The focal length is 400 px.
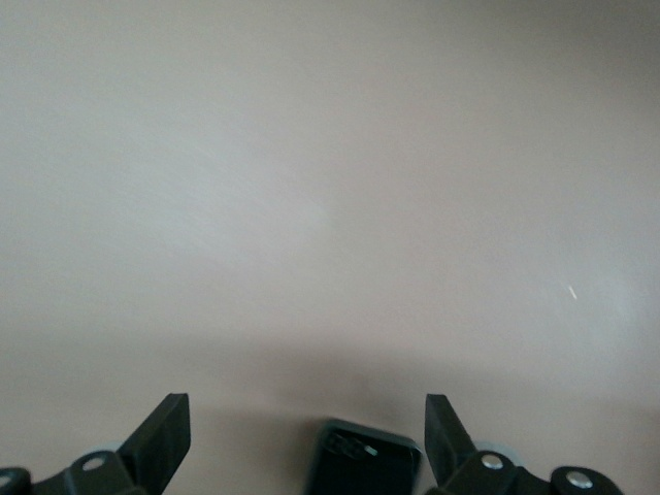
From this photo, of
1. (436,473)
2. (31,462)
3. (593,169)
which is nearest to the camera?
(436,473)

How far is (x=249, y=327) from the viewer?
272mm

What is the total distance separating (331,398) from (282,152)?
175 mm

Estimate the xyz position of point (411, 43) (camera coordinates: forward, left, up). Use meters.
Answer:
(0.292, -0.058, 0.153)

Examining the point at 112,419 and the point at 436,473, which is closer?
the point at 436,473

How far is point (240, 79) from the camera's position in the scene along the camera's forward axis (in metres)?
0.280

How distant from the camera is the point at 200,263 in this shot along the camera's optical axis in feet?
0.890

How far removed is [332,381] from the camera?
0.905 ft

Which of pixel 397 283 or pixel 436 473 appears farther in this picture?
pixel 397 283

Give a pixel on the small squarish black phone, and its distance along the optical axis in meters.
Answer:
[363, 469], 0.255 meters

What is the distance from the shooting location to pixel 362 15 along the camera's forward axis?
0.290m

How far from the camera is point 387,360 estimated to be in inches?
11.03

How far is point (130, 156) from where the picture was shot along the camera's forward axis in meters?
0.270

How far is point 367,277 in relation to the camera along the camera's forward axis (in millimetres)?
282

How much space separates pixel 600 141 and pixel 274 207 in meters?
0.253

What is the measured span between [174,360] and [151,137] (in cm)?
15.2

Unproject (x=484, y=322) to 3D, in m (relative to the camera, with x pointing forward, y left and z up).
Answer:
(0.288, -0.109, -0.051)

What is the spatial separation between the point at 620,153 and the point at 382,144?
18.7cm
